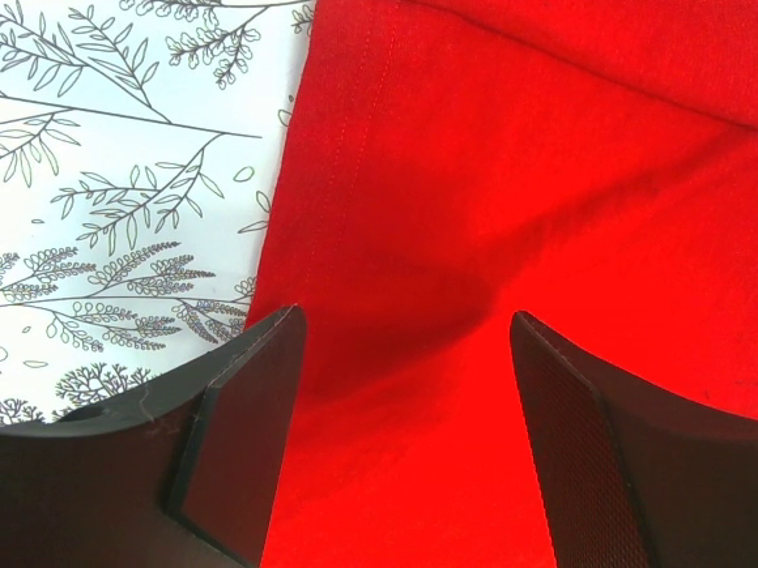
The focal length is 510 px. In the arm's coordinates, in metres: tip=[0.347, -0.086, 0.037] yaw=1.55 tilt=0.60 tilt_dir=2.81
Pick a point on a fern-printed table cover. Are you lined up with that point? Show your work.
Fern-printed table cover: pixel (152, 55)
Where the gripper would land if it went straight down: (391, 295)
Error right in the image: about -0.064 m
Error up in the image: about 0.073 m
Image right, in the arm's axes = (cos(yaw), sin(yaw)) = (cos(1.55), sin(1.55)) = (0.021, 1.000)
Image up, in the arm's axes = (-sin(yaw), cos(yaw)) = (-1.000, 0.021)
Move = error right * image right + error up * image up = -0.064 * (0.021, 1.000) + 0.073 * (-1.000, 0.021) = (-0.074, -0.062) m
Goal = tip + move = (0.347, -0.086) + (-0.074, -0.062) = (0.273, -0.148) m
Distance to move = sqrt((-0.074)^2 + (-0.062)^2) = 0.097 m
Lined up (within 0.02 m)? 0.097 >= 0.02, so no
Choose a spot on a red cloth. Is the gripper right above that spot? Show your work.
Red cloth: pixel (579, 133)
Where the gripper would land if it went straight down: (391, 295)
Error right in the image: about 0.061 m
Error up in the image: about 0.051 m
Image right, in the arm's axes = (cos(yaw), sin(yaw)) = (cos(1.55), sin(1.55)) = (0.021, 1.000)
Image up, in the arm's axes = (-sin(yaw), cos(yaw)) = (-1.000, 0.021)
Move = error right * image right + error up * image up = 0.061 * (0.021, 1.000) + 0.051 * (-1.000, 0.021) = (-0.050, 0.062) m
Goal = tip + move = (0.347, -0.086) + (-0.050, 0.062) = (0.297, -0.024) m
Distance to move = sqrt((-0.050)^2 + 0.062^2) = 0.080 m
Lined up (within 0.02 m)? 0.080 >= 0.02, so no
